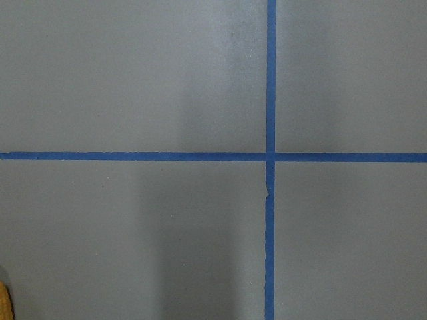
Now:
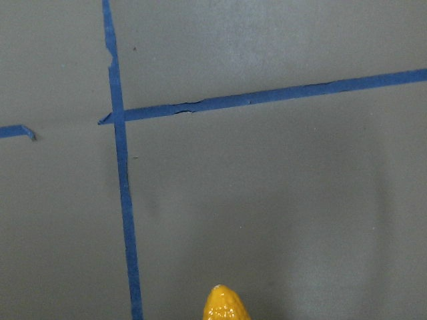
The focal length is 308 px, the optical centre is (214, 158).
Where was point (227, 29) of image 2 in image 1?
[34, 106]
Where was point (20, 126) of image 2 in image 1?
out of view
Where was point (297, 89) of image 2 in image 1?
[69, 153]
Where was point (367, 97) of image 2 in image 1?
[111, 165]
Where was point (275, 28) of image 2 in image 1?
[63, 110]
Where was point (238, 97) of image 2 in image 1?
[33, 153]
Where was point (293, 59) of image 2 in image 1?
[70, 132]
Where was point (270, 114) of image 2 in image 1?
[50, 167]
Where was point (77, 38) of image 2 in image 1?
out of view
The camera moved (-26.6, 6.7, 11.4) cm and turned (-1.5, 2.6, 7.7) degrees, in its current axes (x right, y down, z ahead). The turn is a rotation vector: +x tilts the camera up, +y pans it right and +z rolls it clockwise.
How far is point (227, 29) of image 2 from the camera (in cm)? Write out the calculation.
In image 1: (34, 106)
Lens distortion: small
Without the rotation = (34, 106) rotated by (1.5, -2.6, -7.7) degrees = (8, 122)
Shift in x = 8 - 227 = -219 px
Pixels from centre = 8 - 214 = -206 px
Depth = (focal length × move right - pixels from centre × move ahead) / shift = (308 × (-26.6) - (-206) × 11.4) / (-219) = (-8192.8 - (-2348.4)) / (-219) = -5844.4 / (-219) = 26.7 cm
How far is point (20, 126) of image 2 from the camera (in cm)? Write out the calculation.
In image 1: out of view, so can't triangulate
Estimated depth ≈ 28.0 cm
